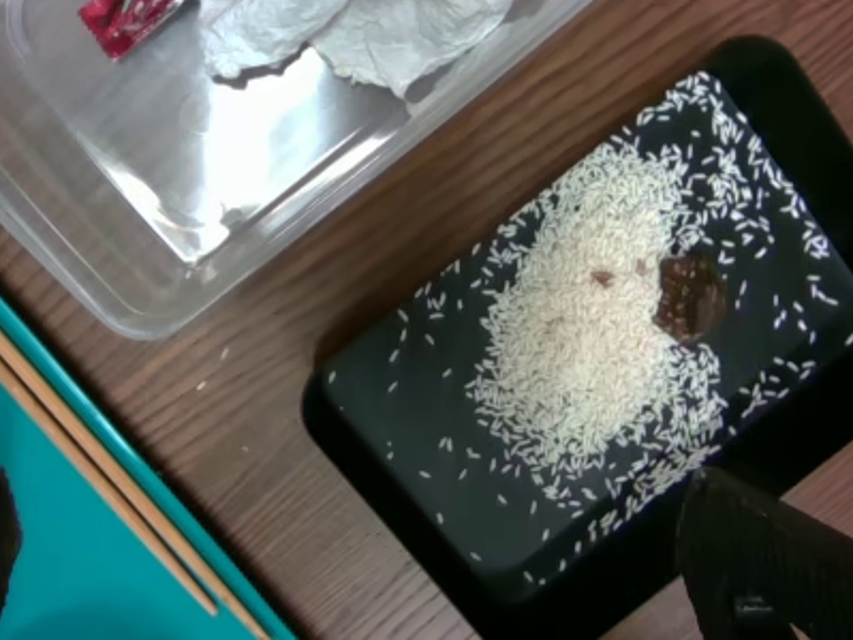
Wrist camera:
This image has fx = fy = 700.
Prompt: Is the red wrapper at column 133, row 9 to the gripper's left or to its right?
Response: left

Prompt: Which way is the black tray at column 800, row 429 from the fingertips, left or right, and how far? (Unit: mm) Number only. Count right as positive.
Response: +232

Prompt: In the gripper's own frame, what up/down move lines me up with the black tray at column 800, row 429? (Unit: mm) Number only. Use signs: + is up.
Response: -157

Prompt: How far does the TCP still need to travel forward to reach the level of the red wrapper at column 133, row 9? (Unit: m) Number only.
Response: 0.242

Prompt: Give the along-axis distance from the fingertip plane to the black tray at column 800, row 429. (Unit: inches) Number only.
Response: 8.3

